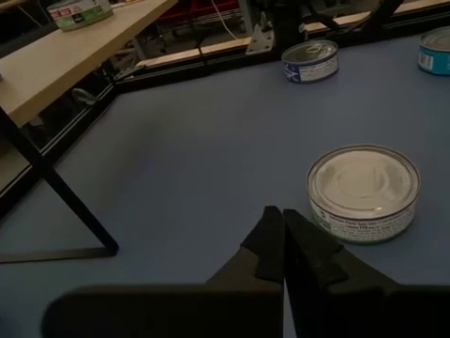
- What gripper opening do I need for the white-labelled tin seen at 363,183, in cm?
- 7.8 cm
